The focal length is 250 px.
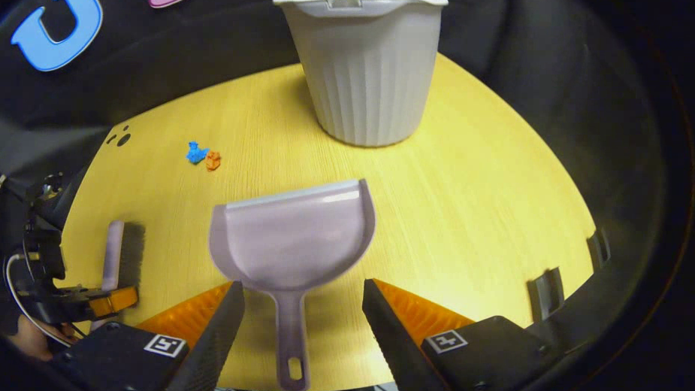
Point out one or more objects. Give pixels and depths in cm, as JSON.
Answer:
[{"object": "dustpan", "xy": [293, 244], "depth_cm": 27.5}]

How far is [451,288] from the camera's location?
0.246 metres

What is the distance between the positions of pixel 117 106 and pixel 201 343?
2.540 feet

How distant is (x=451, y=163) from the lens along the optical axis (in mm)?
342

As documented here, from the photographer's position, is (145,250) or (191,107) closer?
(145,250)

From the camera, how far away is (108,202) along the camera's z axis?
1.023ft

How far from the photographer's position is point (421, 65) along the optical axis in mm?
238

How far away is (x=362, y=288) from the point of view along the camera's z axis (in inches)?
9.90

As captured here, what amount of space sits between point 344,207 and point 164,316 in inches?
9.51

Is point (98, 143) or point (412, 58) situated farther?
point (98, 143)

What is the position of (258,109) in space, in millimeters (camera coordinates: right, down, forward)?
(-175, -199, 435)

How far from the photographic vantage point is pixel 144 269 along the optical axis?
0.813 feet

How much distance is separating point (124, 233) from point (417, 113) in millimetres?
531

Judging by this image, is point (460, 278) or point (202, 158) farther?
point (202, 158)

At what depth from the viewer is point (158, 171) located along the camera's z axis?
0.353m

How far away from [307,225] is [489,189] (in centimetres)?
26.7

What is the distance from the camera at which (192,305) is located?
9.8 centimetres

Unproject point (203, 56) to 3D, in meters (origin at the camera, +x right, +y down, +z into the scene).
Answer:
(-0.331, -0.385, 0.412)
